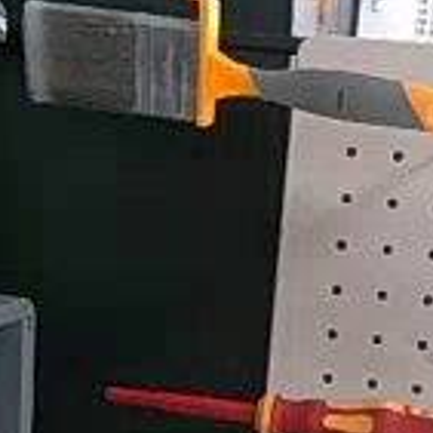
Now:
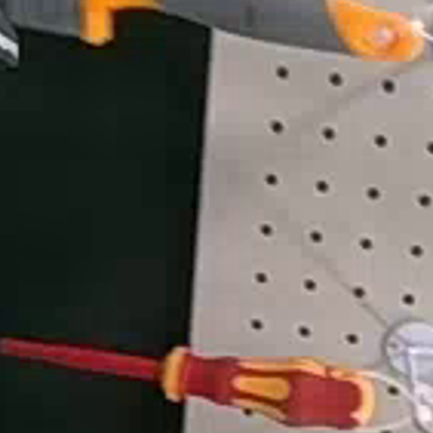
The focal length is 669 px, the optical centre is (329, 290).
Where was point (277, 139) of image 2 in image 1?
[347, 209]
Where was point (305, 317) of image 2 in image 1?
[373, 370]
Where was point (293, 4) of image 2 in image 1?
[376, 90]
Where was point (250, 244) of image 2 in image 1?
[322, 303]
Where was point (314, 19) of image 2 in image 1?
[394, 102]
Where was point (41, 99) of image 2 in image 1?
[135, 181]
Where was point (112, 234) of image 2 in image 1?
[194, 299]
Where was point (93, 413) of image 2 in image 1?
out of view
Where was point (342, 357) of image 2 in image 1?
[408, 407]
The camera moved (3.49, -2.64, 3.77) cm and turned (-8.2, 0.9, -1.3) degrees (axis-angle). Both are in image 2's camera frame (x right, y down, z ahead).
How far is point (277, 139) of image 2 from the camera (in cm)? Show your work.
Match in image 1: (347, 209)
Lens distortion: small
With the camera's turn undone = (347, 209) rotated by (8.2, -0.9, 1.3) degrees = (340, 110)
Disparity in x = 340 - 277 = 63 px
Pixels from centre = 340 - 329 = 11 px
Depth = (focal length * move right - pixels from centre * move ahead) / disparity = (669 * 3.49 - 11 * 3.77) / 63 = (2334.81 - 41.47) / 63 = 2293.34 / 63 = 36.4 cm
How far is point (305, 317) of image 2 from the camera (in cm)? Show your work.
Match in image 1: (373, 370)
Lens distortion: small
With the camera's turn undone = (373, 370) rotated by (8.2, -0.9, 1.3) degrees = (361, 275)
Disparity in x = 361 - 305 = 56 px
Pixels from centre = 361 - 329 = 32 px
Depth = (focal length * move right - pixels from centre * move ahead) / disparity = (669 * 3.49 - 32 * 3.77) / 56 = (2334.81 - 120.64) / 56 = 2214.17 / 56 = 39.5 cm
